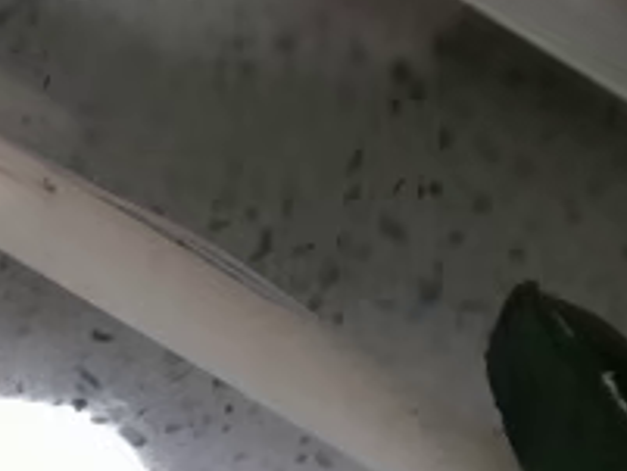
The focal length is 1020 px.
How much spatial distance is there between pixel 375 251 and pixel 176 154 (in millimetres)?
33

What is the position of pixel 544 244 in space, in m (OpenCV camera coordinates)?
(0.032, 0.002, 0.162)

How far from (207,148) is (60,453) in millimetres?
54

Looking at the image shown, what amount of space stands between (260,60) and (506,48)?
0.034m

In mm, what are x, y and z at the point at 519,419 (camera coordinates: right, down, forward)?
(22, 21, 122)

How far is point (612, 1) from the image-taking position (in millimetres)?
135

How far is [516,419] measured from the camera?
121 mm

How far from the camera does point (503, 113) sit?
158 mm

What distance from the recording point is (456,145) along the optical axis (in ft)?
0.518

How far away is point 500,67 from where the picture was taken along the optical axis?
15.7 cm

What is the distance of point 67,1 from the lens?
0.482 feet

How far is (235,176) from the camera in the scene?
0.506ft

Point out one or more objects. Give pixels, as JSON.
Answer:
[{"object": "handle", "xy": [76, 207]}]

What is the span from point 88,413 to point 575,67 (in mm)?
84

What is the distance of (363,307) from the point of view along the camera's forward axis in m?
0.160
